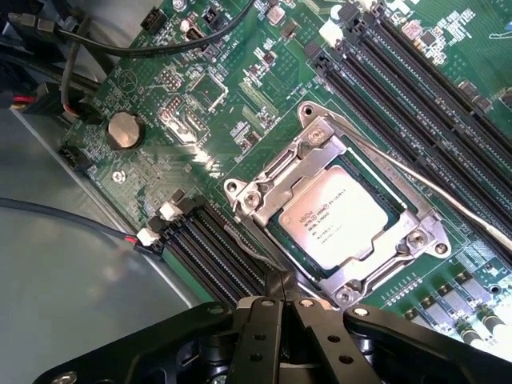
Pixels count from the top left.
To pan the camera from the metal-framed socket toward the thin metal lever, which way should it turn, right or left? right
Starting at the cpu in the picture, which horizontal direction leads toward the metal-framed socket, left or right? left
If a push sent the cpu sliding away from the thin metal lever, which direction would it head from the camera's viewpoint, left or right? left
